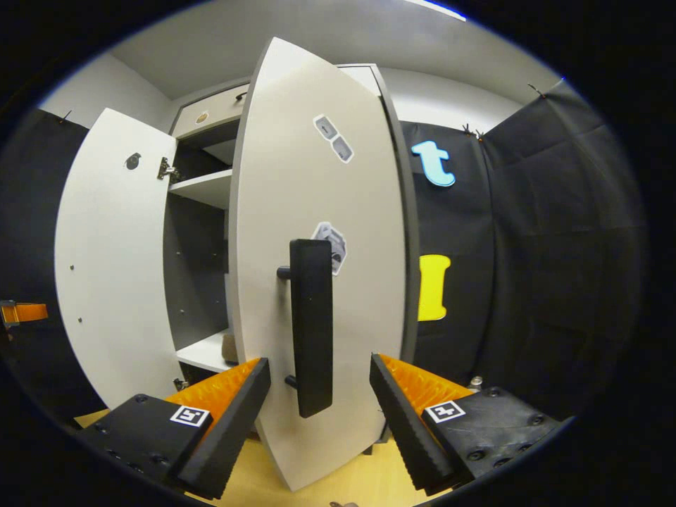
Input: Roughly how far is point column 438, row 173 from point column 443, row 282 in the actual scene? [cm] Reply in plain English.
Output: It's about 57.7 cm.
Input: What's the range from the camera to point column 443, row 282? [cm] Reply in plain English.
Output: 92.5 cm.
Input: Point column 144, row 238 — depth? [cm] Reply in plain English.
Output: Estimated at 33.6 cm.
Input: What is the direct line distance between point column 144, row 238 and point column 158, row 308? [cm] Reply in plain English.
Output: 17.5 cm
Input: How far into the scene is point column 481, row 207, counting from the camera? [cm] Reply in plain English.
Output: That's 92.9 cm.
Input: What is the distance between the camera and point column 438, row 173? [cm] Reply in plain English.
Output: It's 94.2 cm away.
